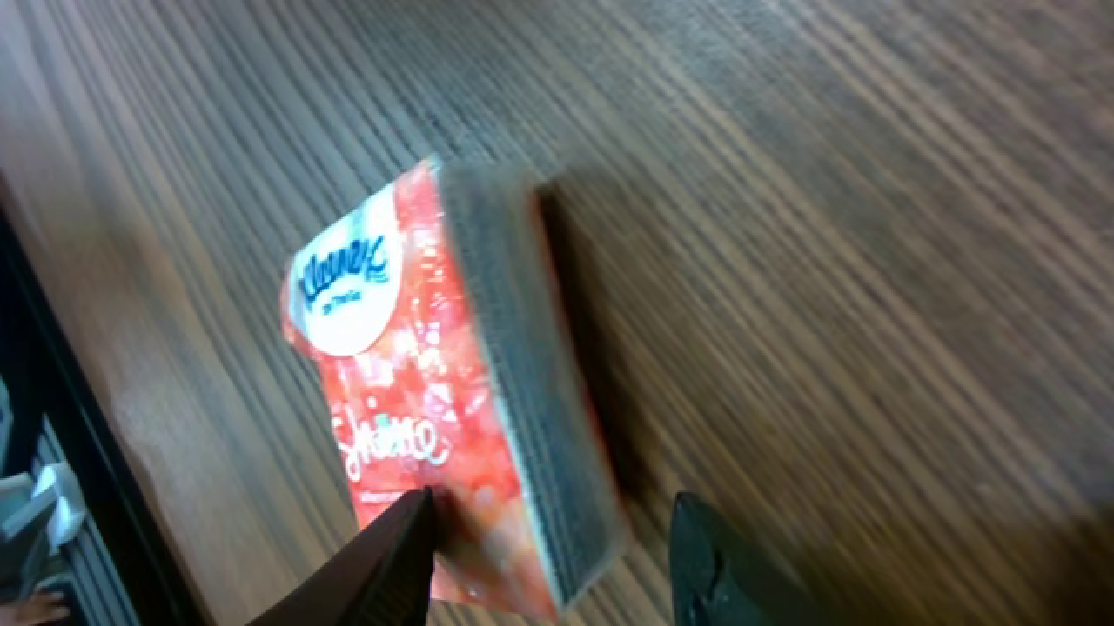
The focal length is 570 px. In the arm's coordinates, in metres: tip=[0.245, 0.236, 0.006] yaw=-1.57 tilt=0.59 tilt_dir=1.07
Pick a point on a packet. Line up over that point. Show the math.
Packet: pixel (423, 319)
Spot straight below the gripper: (550, 518)
Error right in the image ≈ -0.015 m
Error up in the image ≈ 0.034 m
Image right, in the arm's axes = (cos(yaw), sin(yaw)) = (cos(-1.57), sin(-1.57)) = (0.001, -1.000)
Image up, in the arm's axes = (-sin(yaw), cos(yaw)) = (1.000, 0.001)
Move = error right * image right + error up * image up = -0.015 * (0.001, -1.000) + 0.034 * (1.000, 0.001) = (0.034, 0.015) m
Goal = tip + move = (0.245, 0.236) + (0.034, 0.015) = (0.279, 0.251) m
Length of the move = sqrt(0.034^2 + 0.015^2) = 0.037 m
Lined up before moving (within 0.02 m)? 0.037 >= 0.02, so no
